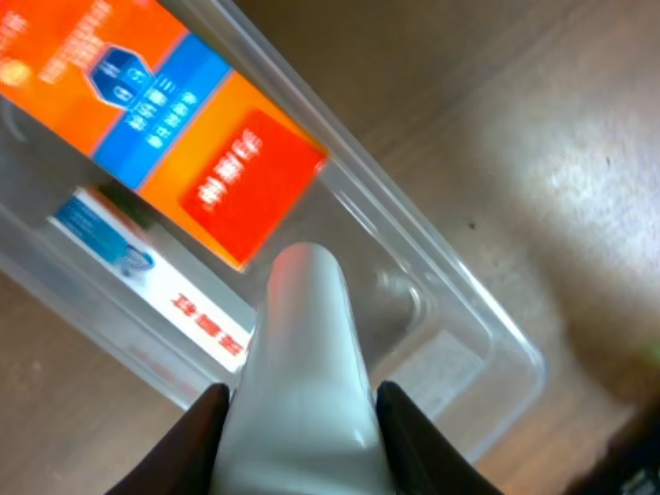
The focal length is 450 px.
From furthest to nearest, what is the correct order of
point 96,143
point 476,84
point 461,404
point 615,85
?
point 615,85, point 476,84, point 461,404, point 96,143

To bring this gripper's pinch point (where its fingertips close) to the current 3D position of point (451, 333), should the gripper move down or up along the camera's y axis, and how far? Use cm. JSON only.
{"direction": "down", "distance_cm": 2.2}

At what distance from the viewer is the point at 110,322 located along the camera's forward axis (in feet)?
0.76

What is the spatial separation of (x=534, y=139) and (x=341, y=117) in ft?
0.44

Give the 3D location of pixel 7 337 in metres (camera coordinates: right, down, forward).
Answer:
(-0.199, 0.056, 0.264)

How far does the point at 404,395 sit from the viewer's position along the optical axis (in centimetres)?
8.6

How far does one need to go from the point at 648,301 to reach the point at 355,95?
28.0 cm

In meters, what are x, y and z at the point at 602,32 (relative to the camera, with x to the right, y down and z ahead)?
(0.181, -0.143, 0.302)

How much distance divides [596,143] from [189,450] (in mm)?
342

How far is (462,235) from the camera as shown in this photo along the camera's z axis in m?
0.31

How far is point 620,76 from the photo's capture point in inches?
12.27

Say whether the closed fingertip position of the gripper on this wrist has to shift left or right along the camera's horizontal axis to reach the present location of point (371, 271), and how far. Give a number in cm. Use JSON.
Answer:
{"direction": "right", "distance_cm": 3.3}

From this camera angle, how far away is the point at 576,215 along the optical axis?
1.070ft

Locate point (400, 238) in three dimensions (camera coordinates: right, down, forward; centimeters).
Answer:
(4.7, -0.6, 30.2)

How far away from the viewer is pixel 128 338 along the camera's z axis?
0.751 ft

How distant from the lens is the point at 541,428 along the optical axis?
0.36 metres

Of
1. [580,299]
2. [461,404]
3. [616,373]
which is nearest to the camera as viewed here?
[461,404]

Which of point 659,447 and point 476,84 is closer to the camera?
point 476,84

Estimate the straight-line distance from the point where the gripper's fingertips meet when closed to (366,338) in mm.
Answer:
221

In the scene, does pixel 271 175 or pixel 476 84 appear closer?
pixel 271 175

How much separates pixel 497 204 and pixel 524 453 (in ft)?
0.68

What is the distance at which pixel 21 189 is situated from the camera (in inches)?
9.77

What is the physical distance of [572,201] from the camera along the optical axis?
32.3 cm

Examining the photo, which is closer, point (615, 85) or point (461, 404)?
point (461, 404)

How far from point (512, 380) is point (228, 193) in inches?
6.99

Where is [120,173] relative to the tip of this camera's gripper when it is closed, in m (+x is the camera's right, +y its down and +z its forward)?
(-0.081, -0.064, 0.085)
